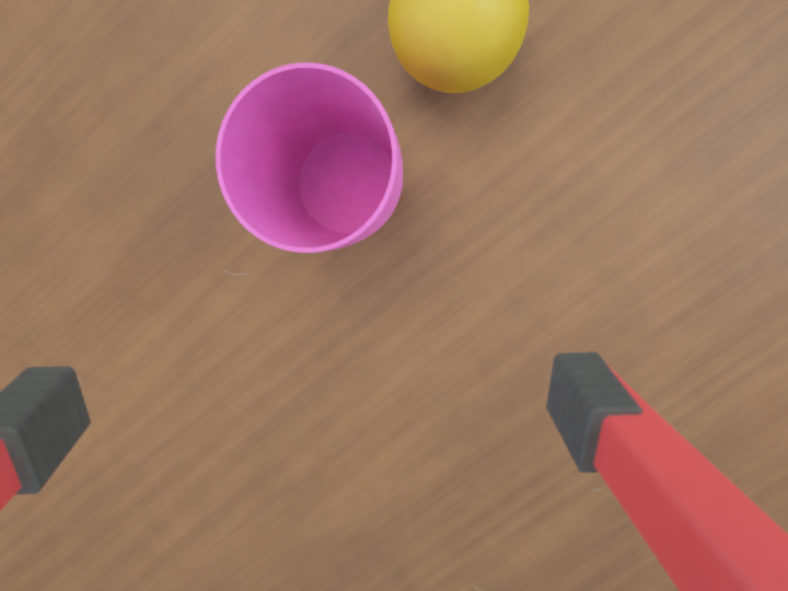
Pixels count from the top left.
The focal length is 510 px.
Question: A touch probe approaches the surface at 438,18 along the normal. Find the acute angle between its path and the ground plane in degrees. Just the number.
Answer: 66

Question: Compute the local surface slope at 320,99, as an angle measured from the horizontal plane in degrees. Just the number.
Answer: 86

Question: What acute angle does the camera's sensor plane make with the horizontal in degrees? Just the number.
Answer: 9

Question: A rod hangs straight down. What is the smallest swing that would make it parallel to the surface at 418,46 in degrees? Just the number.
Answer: 38

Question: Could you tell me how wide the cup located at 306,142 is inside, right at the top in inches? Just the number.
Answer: 2

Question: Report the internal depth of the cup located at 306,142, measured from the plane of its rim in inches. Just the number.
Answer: 2

